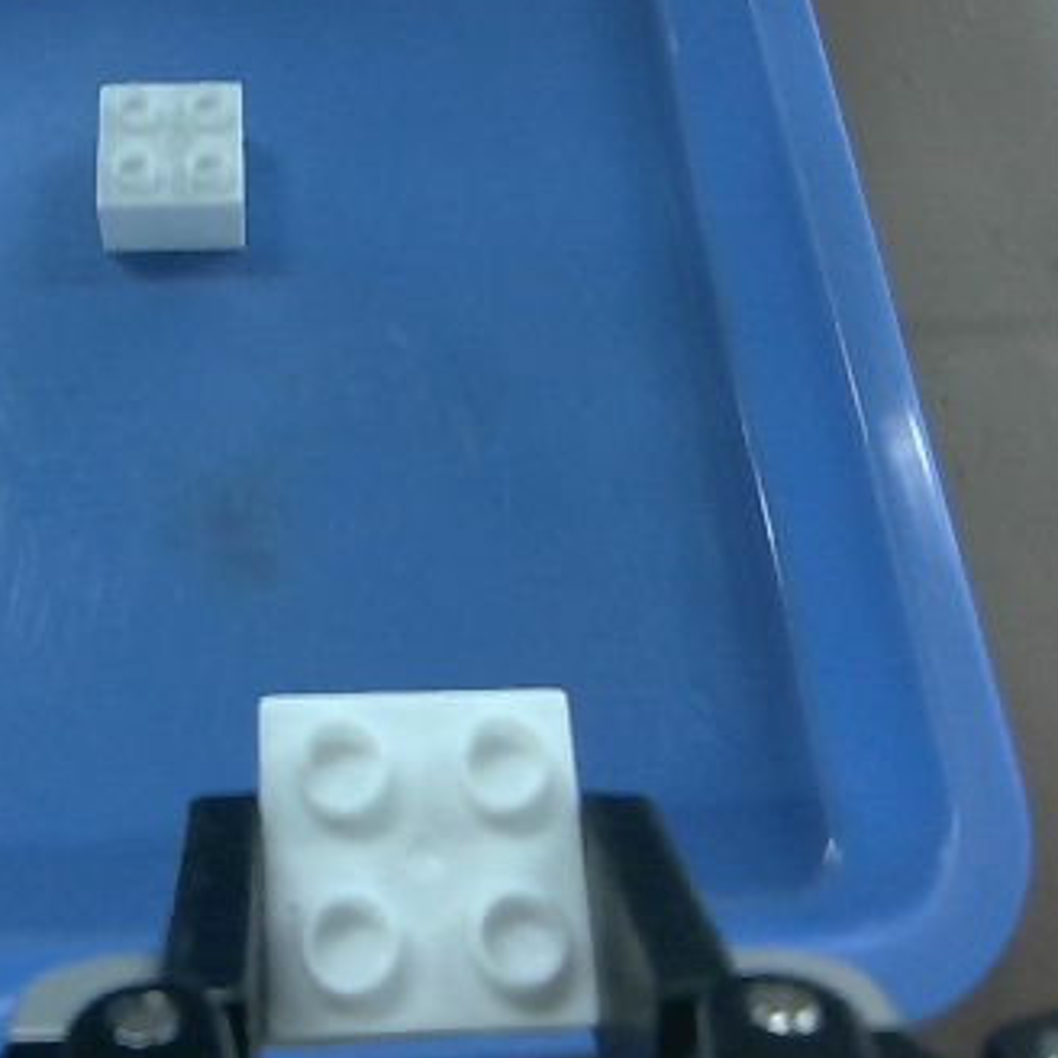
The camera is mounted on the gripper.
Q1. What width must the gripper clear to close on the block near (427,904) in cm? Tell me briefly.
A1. Approximately 3.1 centimetres.

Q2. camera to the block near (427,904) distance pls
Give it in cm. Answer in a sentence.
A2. It's 14.4 centimetres away.

